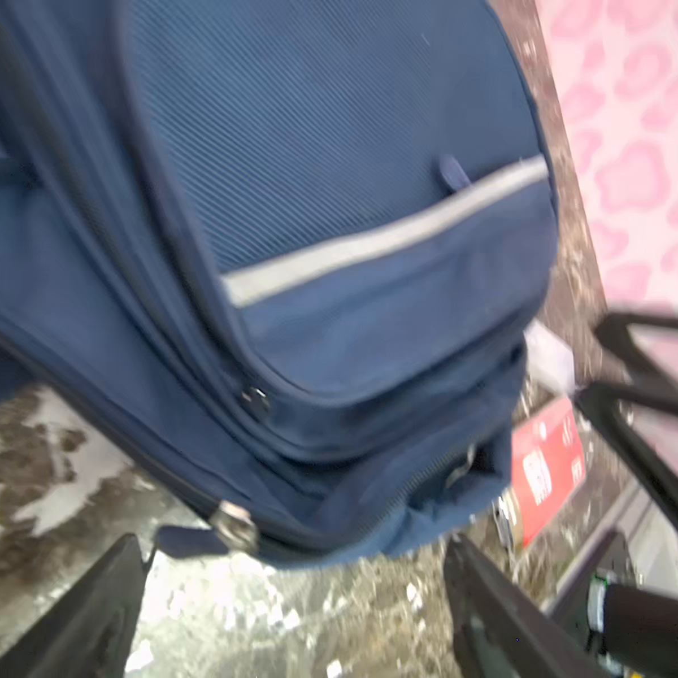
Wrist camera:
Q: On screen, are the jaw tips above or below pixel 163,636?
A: Above
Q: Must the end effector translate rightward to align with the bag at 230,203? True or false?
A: False
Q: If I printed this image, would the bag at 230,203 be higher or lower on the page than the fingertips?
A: Higher
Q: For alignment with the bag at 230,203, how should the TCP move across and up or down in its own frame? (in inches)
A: 0.7 left and 2.7 up
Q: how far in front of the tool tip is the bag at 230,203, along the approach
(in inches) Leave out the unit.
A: 2.6
